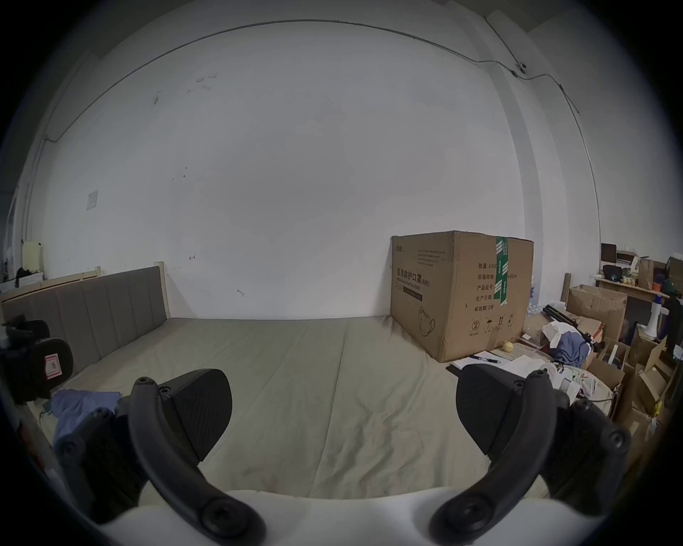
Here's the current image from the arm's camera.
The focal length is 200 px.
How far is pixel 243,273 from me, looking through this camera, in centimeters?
110.9 cm
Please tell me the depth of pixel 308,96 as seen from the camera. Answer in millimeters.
999 mm
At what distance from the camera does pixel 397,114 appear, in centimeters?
108.1 cm
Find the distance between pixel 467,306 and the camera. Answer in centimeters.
64.6 cm
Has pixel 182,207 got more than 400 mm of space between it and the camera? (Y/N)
Y
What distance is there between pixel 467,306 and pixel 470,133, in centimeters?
146.1 cm
